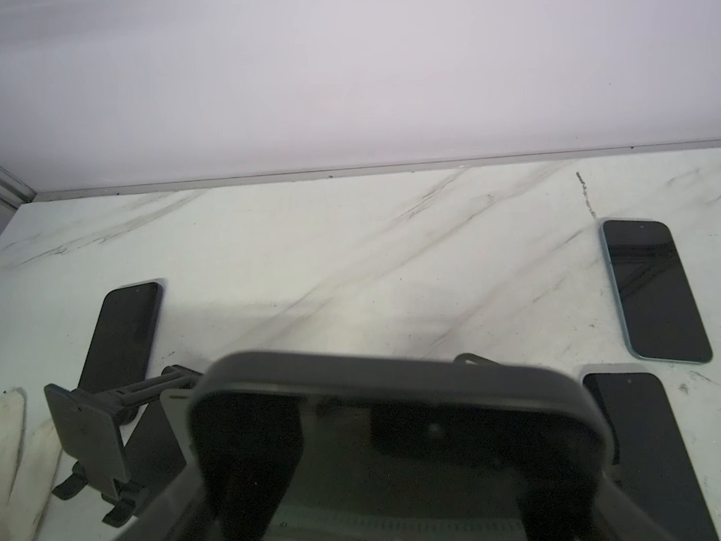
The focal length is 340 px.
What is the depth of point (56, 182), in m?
0.545
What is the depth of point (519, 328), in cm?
35.4
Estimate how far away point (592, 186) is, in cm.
43.3
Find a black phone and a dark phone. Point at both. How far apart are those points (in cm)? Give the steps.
Black phone: pixel (663, 324), depth ≈ 33.5 cm
Dark phone: pixel (118, 354), depth ≈ 37.9 cm
Difference across the image ≈ 57.7 cm
Depth difference = 37.9 - 33.5 = 4.4 cm
Distance = sqrt(difference across the image^2 + depth difference^2) = sqrt(57.7^2 + 4.4^2) = 57.9 cm
